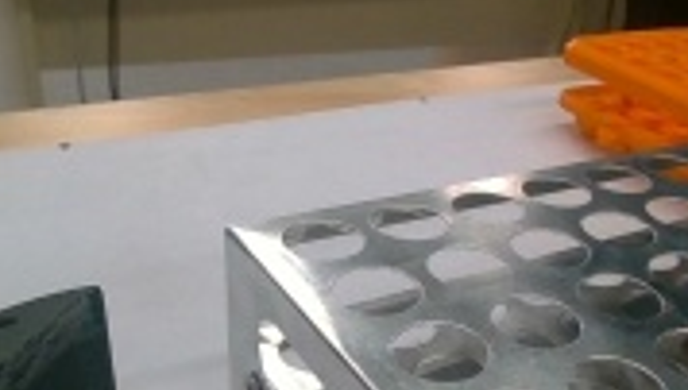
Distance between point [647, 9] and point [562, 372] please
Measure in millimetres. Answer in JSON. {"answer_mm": 1534}
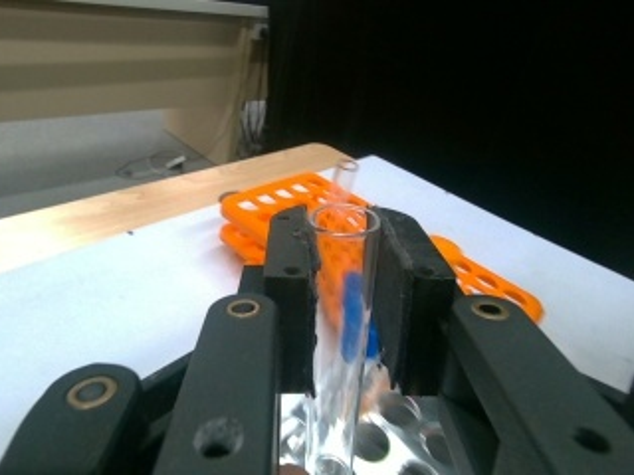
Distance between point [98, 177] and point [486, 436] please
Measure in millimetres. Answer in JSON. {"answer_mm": 1907}
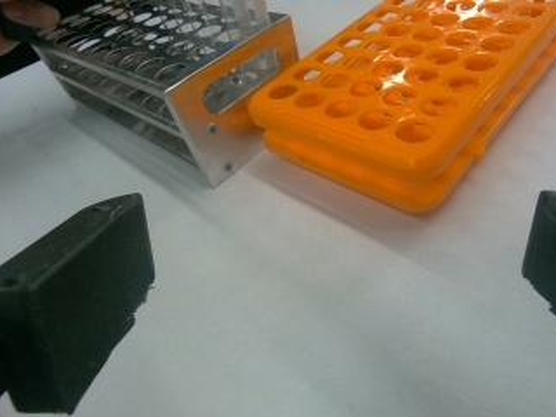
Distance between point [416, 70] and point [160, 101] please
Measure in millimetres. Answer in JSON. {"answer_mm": 165}
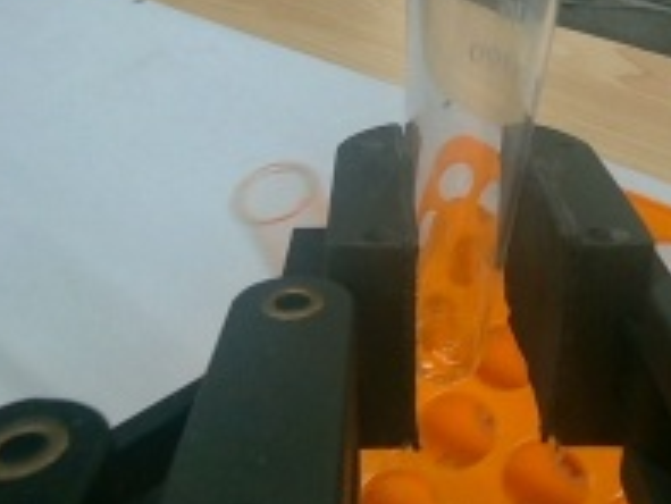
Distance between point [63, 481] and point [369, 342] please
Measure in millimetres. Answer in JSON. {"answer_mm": 35}
